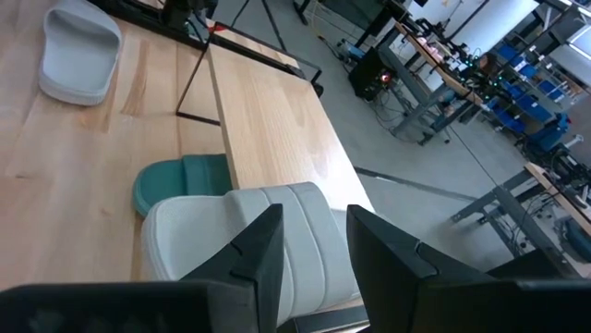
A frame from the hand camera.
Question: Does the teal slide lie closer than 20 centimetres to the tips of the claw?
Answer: No.

